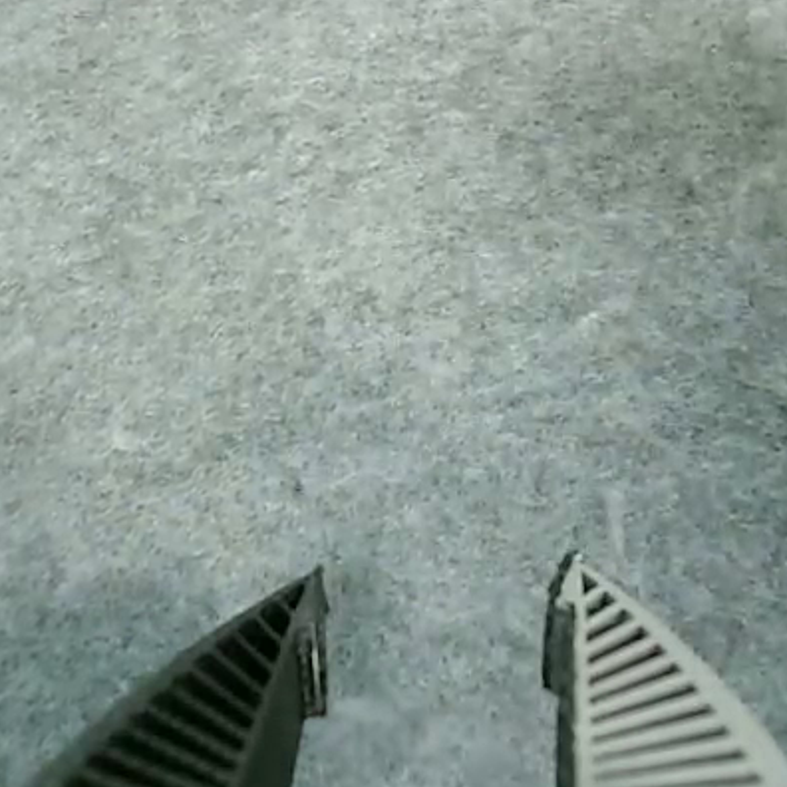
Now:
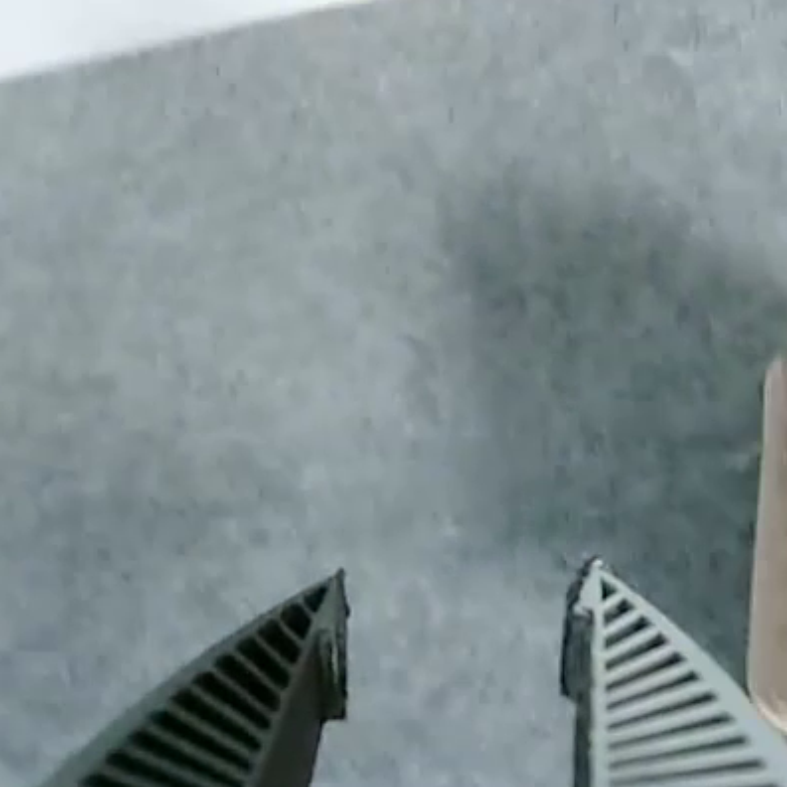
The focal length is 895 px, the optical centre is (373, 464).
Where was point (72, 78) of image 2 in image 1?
out of view
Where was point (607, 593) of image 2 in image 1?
on the gripper
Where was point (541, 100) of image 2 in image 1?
out of view
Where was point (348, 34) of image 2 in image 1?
out of view
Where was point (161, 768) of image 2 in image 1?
on the gripper
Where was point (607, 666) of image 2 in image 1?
on the gripper
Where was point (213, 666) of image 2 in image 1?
on the gripper
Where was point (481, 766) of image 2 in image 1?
out of view
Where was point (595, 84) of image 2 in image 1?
out of view
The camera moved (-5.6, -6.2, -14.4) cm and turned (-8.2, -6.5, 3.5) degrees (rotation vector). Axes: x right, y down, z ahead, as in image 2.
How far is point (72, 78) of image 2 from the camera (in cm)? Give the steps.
Same point in image 1: out of view, so can't triangulate
Depth by eye ≈ 49.6 cm
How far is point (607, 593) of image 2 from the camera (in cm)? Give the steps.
Same point in image 1: it moves with the camera, so can't triangulate
Depth by eye ≈ 12.1 cm
